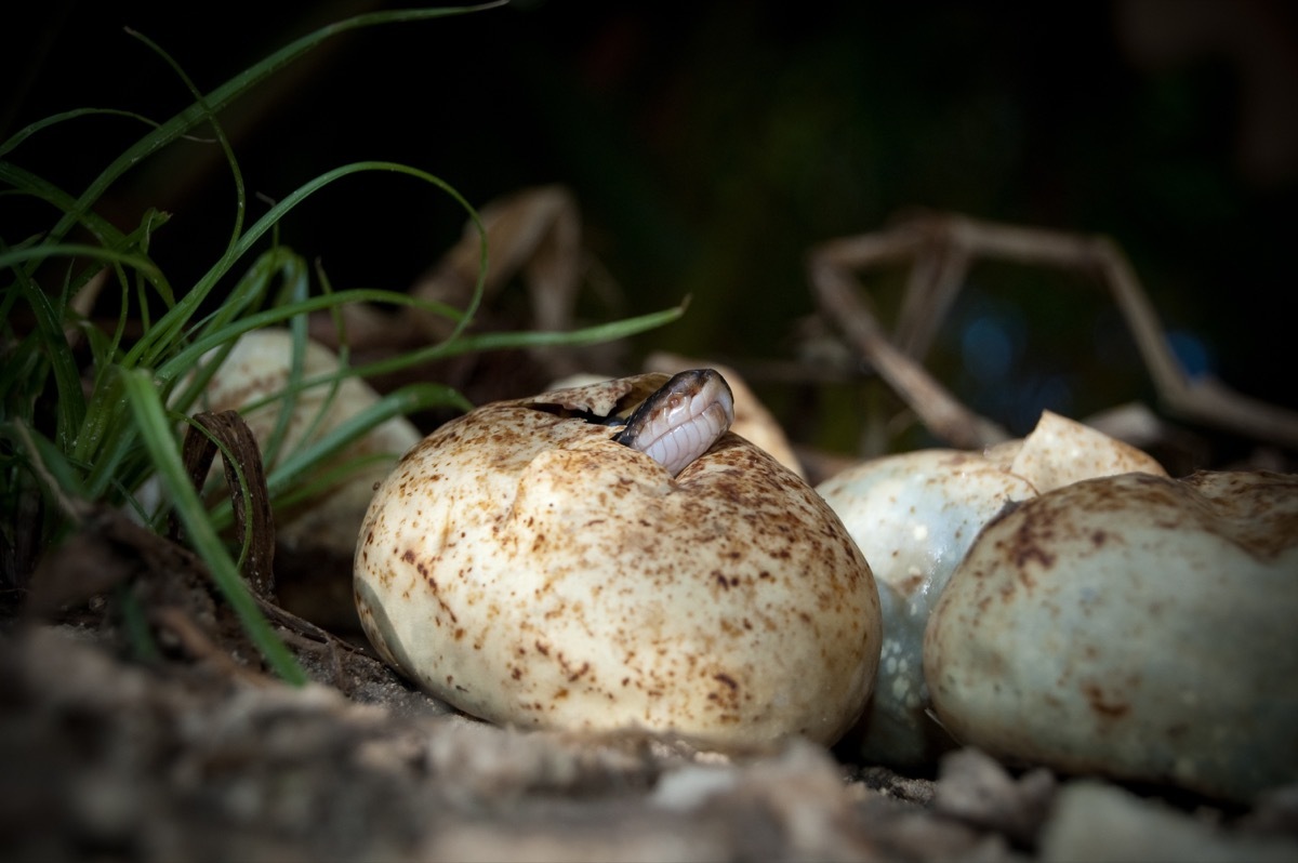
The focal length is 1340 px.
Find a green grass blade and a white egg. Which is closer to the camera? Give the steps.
Green grass blade: pixel (200, 521), depth ≈ 12.8 cm
White egg: pixel (936, 541), depth ≈ 17.1 cm
Comparison: 12.8 < 17.1
Closer to the camera: green grass blade
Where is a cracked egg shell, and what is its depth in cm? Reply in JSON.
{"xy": [616, 580], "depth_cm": 14.1}
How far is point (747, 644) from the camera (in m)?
0.140
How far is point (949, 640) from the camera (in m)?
0.141
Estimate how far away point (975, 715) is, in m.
0.138
